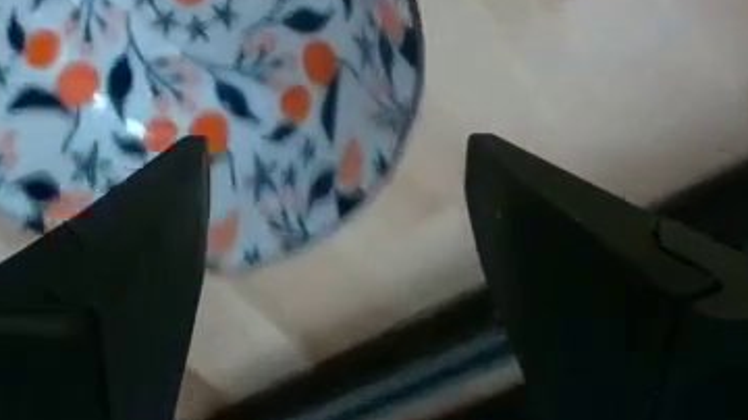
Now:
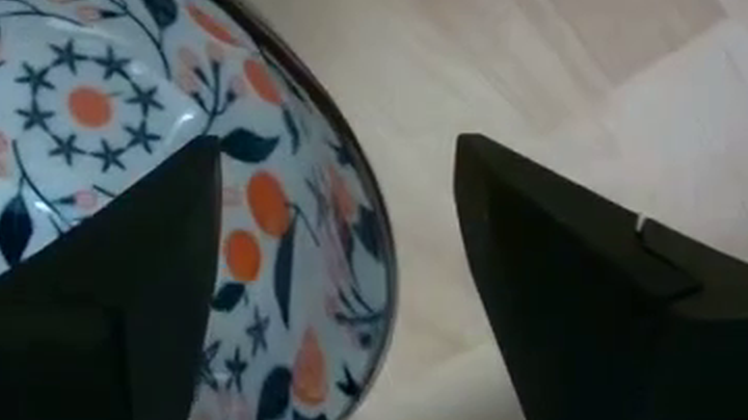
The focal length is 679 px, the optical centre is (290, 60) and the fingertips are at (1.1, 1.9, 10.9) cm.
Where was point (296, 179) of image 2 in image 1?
[344, 38]
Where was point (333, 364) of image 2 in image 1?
[369, 155]
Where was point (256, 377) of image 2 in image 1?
[307, 176]
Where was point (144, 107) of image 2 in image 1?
out of view
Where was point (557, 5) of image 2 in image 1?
out of view
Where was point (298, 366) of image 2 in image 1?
[341, 162]
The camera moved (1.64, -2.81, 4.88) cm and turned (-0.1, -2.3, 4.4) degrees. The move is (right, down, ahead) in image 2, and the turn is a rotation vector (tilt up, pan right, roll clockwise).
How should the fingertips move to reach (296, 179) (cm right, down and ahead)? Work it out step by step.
In image 1: (344, 38)
Lens distortion: small
Without the rotation = (344, 38) rotated by (0.1, 2.3, -4.4) degrees = (370, 32)
Parallax in y = 32 - 179 = -147 px
Pixels from centre = 32 - 60 = -28 px
Depth = (focal length * move down - pixels from centre * move ahead) / parallax = (679 * (-2.81) - (-28) * 4.88) / (-147) = (-1907.99 - (-136.64)) / (-147) = -1771.35 / (-147) = 12.0 cm
Right of the camera = (x - centre x) * depth / focal length = (296 - 290) * 12.0 / 679 = 0.1 cm
Down from the camera = (y - centre y) * depth / focal length = (179 - 60) * 12.0 / 679 = 2.1 cm
From the fingertips = (right, down, depth) - fingertips = (0.1, 2.1, 12.0) - (1.1, 1.9, 10.9) = (-1.0, 0.2, 1.1) cm
Would closing now pinch that exact spot? maybe
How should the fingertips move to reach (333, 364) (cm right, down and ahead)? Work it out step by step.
In image 1: (369, 155)
Lens distortion: small
Without the rotation = (369, 155) rotated by (0.1, 2.3, -4.4) degrees = (404, 147)
Parallax in y = 147 - 364 = -217 px
Pixels from centre = 147 - 60 = 87 px
Depth = (focal length * move down - pixels from centre * move ahead) / parallax = (679 * (-2.81) - 87 * 4.88) / (-217) = (-1907.99 - 424.56) / (-217) = -2332.55 / (-217) = 10.7 cm
Right of the camera = (x - centre x) * depth / focal length = (333 - 290) * 10.7 / 679 = 0.7 cm
Down from the camera = (y - centre y) * depth / focal length = (364 - 60) * 10.7 / 679 = 4.8 cm
From the fingertips = (right, down, depth) - fingertips = (0.7, 4.8, 10.7) - (1.1, 1.9, 10.9) = (-0.4, 2.9, -0.2) cm
Would closing now pinch that exact spot? no
